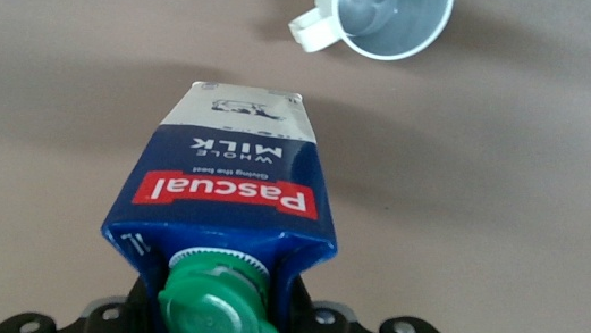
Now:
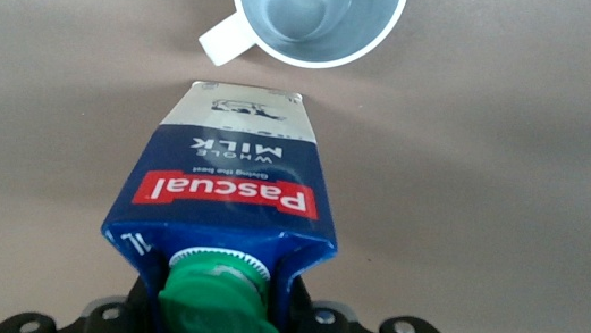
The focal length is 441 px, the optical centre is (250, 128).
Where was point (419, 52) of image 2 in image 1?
[440, 52]
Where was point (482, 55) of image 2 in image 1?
[487, 58]
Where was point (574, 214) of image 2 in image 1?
[541, 184]
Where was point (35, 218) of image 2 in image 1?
[127, 159]
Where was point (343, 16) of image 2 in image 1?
[388, 20]
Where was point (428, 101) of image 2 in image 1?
[443, 90]
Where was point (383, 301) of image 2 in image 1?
[391, 242]
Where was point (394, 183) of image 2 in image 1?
[410, 150]
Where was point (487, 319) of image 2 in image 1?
[467, 261]
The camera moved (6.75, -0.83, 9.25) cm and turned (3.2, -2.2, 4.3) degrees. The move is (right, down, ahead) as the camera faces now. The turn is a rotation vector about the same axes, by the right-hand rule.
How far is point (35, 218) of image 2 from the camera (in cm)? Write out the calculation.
Match in image 1: (127, 159)
Lens distortion: small
Corrected for the turn = (127, 159) rotated by (-3.2, 2.2, -4.3) degrees = (148, 192)
Shift in x = 148 - 35 = 113 px
Pixels from centre = 148 - 250 = -102 px
Depth = (focal length * move right - pixels from centre * move ahead) / shift = (441 * 6.75 - (-102) * 9.25) / 113 = (2976.75 - (-943.5)) / 113 = 3920.25 / 113 = 34.7 cm
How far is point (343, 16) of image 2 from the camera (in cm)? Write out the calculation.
Match in image 1: (388, 20)
Lens distortion: small
Corrected for the turn = (388, 20) rotated by (-3.2, 2.2, -4.3) degrees = (397, 34)
Shift in x = 397 - 343 = 54 px
Pixels from centre = 397 - 250 = 147 px
Depth = (focal length * move right - pixels from centre * move ahead) / shift = (441 * 6.75 - 147 * 9.25) / 54 = (2976.75 - 1359.75) / 54 = 1617 / 54 = 29.9 cm
